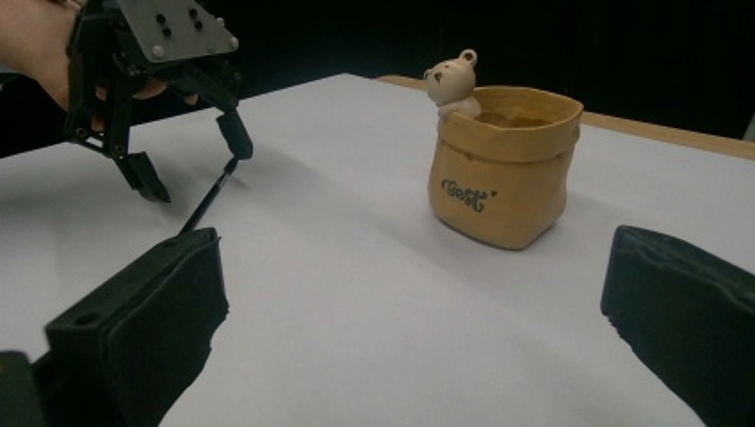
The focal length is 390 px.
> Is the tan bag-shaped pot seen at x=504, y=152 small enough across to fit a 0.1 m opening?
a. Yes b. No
a
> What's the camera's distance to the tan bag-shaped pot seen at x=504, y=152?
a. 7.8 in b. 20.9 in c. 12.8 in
a
